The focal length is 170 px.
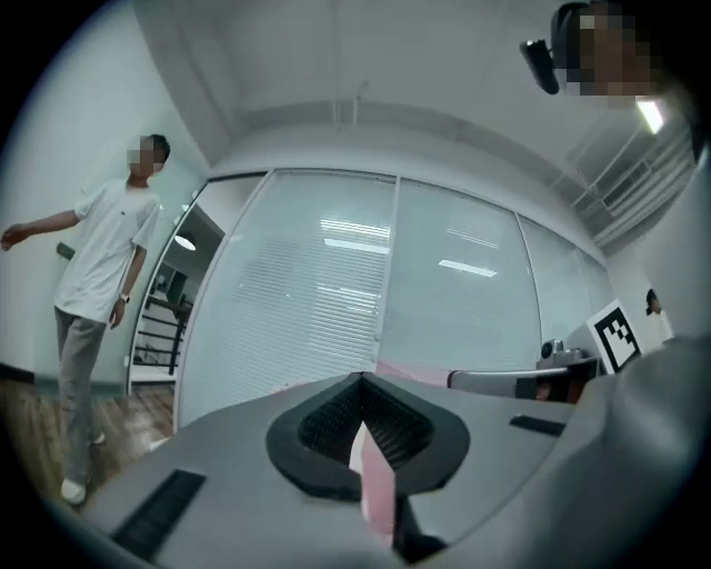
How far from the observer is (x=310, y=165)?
3.757 ft

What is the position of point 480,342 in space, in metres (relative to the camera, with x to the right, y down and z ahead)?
(0.636, 0.291, 0.739)

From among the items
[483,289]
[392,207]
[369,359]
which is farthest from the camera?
[392,207]

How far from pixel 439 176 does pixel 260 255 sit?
56.56 inches

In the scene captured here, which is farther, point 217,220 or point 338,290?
point 217,220

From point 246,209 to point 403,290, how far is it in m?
1.222

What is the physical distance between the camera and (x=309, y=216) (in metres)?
1.021

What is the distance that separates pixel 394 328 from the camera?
0.778 m

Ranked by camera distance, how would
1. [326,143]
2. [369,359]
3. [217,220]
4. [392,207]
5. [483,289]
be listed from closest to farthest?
[369,359]
[483,289]
[392,207]
[326,143]
[217,220]

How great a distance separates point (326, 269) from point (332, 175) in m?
0.830

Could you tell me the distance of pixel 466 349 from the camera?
73.1 cm

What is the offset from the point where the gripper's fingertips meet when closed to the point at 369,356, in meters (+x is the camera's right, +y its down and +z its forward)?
(0.043, 0.264, 0.625)

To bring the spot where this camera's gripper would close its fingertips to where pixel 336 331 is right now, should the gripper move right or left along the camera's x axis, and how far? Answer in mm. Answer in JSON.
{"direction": "left", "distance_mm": 113}

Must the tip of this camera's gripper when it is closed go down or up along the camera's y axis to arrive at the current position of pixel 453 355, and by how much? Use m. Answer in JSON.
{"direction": "down", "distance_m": 0.280}

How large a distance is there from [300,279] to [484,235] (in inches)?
48.04

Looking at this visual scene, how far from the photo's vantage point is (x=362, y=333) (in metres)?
0.773

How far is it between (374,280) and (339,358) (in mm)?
422

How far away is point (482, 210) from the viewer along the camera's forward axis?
1039 mm

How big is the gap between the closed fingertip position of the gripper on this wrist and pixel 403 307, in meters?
0.736

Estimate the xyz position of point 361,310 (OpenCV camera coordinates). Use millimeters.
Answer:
(17, 115, 812)

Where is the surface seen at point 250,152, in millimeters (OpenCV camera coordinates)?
(-1132, -1416, 1304)

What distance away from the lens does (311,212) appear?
3.383ft

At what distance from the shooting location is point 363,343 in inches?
29.77

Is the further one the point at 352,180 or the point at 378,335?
the point at 352,180

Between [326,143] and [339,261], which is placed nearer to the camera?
[339,261]

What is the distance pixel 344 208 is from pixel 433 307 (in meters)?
0.815

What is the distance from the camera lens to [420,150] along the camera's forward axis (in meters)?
1.259
